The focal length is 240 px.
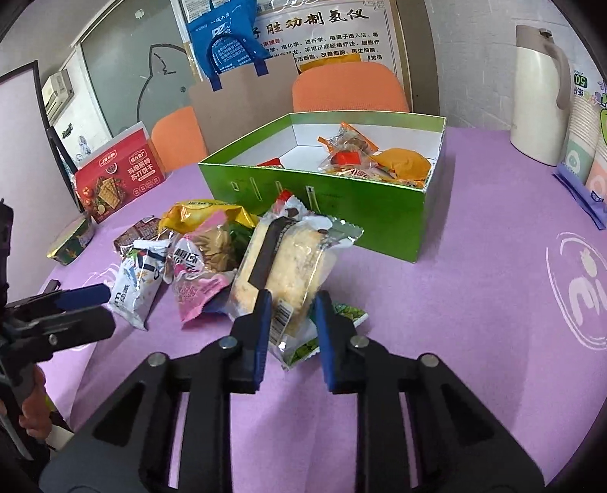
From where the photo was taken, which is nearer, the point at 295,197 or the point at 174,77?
the point at 295,197

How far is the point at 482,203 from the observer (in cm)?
20.7

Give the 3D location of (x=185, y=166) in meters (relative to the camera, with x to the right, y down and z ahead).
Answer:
(-0.299, -0.201, 0.519)

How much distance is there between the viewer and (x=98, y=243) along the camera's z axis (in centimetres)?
35.0

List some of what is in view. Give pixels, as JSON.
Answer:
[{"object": "green box", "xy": [314, 211]}]

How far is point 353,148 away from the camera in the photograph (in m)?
0.282

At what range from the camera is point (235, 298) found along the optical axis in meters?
0.147

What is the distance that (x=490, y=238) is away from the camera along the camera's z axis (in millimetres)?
173

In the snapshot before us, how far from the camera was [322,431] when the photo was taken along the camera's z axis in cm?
10.5

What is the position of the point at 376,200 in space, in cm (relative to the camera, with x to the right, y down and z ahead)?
(5.2, -3.3, 16.0)

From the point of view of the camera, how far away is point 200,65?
0.661 metres

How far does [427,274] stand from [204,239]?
0.178 m

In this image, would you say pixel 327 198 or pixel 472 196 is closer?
pixel 327 198

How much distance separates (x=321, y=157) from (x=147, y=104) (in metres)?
1.280

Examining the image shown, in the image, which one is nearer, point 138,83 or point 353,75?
point 353,75

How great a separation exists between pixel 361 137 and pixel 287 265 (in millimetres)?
272

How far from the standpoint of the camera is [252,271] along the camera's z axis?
0.469 feet

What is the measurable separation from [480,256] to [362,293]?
0.377ft
